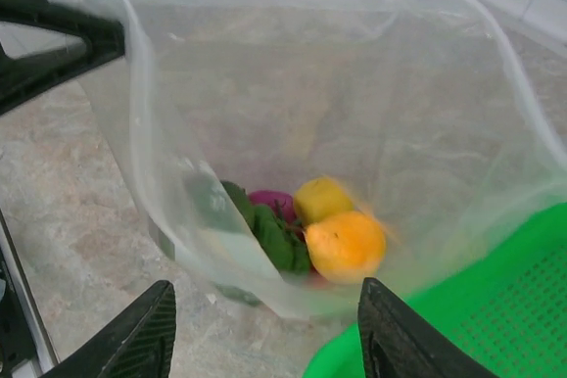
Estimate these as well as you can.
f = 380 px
Q1. For alignment with the yellow fruit @ (354, 255), what lateral step should the arm take? (in millimetres)
A1. 72 millimetres right

Q2. For alignment with the green basket @ (501, 308), what lateral step should the arm take? (in millimetres)
A2. 225 millimetres right

Q3. Measure how far the green basket @ (501, 308) sits above or below the gripper's centerline in the wrist view. (in millimetres)
A3. 209 millimetres down

Q4. How much more must the gripper move forward for its fingers to be level with the yellow fruit @ (354, 255)? (in millimetres)
A4. ~171 millimetres

